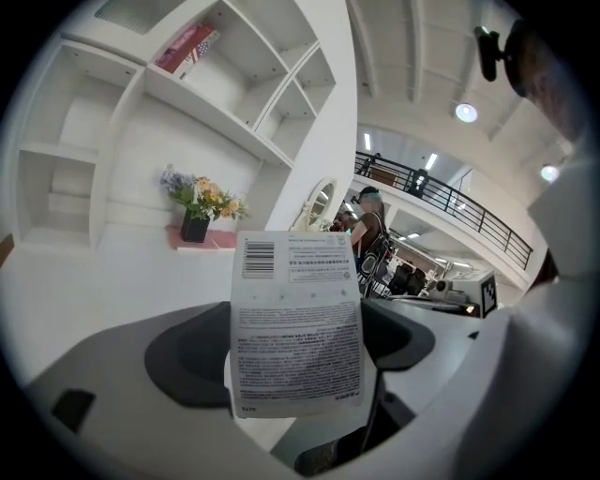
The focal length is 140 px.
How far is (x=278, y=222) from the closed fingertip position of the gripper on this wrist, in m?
1.160

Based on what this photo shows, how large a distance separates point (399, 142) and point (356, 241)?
491.5cm

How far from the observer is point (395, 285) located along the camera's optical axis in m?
2.774

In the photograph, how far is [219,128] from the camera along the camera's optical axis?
0.470 meters

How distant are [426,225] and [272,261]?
4.779 meters

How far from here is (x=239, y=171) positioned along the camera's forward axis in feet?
2.339

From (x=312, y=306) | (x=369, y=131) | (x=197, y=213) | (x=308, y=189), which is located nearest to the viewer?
(x=312, y=306)

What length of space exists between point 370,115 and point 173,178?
5241 mm

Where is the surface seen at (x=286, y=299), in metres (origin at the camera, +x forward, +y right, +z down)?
(0.088, -0.008, 0.041)

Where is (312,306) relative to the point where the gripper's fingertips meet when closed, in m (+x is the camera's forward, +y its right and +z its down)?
(-0.022, 0.001, -0.008)

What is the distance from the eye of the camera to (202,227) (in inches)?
20.55

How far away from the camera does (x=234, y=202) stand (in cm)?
47.4

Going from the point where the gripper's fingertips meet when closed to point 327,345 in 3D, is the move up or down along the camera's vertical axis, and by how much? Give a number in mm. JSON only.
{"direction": "down", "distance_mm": 19}

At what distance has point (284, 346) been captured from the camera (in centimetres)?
7.7

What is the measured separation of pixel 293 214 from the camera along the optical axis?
1.366 metres

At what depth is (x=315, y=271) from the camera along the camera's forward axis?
3.75 inches

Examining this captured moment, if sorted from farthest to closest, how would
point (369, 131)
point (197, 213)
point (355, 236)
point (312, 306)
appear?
point (369, 131) → point (355, 236) → point (197, 213) → point (312, 306)

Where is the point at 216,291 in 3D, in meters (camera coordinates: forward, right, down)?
(0.391, -0.260, 0.168)

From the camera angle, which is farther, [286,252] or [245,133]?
[245,133]

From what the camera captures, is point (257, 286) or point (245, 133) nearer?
point (257, 286)

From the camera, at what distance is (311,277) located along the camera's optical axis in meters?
0.094

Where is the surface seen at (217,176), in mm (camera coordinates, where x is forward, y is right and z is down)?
(629, -416, -310)

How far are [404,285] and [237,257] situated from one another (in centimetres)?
342.2

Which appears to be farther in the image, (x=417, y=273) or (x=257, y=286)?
(x=417, y=273)

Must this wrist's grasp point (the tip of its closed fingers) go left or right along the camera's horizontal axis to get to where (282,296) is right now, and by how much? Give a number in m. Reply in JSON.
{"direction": "left", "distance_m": 0.019}

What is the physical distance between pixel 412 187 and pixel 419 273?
2.524 m

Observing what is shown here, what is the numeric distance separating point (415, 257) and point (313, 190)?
4.714m
